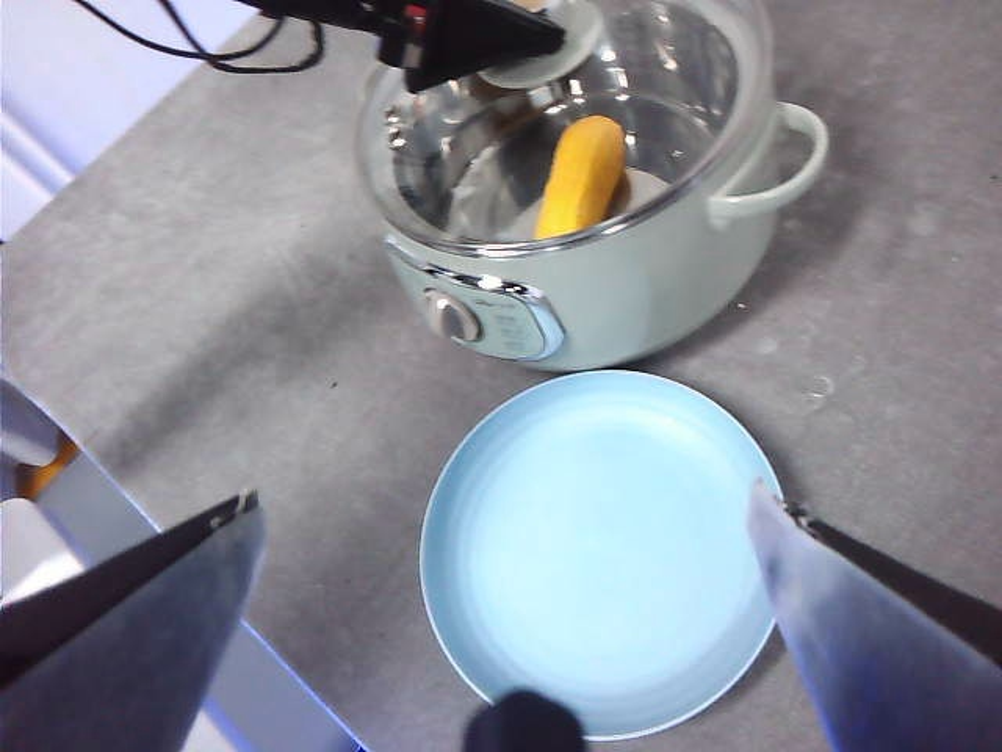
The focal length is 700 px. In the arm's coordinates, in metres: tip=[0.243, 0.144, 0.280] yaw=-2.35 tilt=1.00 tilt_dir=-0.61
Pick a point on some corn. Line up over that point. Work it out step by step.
Corn: pixel (581, 176)
Going straight down, the gripper lands at: (638, 724)
Offset right in the image ≈ 0.002 m
Offset up in the image ≈ 0.286 m
Image right, in the arm's axes = (cos(yaw), sin(yaw)) = (cos(-2.35), sin(-2.35)) = (-0.703, -0.711)
Image up, in the arm's axes = (-sin(yaw), cos(yaw)) = (0.711, -0.703)
Move = offset right × image right + offset up × image up = 0.002 × (-0.703, -0.711) + 0.286 × (0.711, -0.703) = (0.202, -0.202) m
Target = tip + move = (0.243, 0.144) + (0.202, -0.202) = (0.445, -0.058) m
Distance to move = √(0.202² + (-0.202)²) = 0.286 m
Already lined up (within 0.02 m)? 0.286 ≥ 0.02, so no
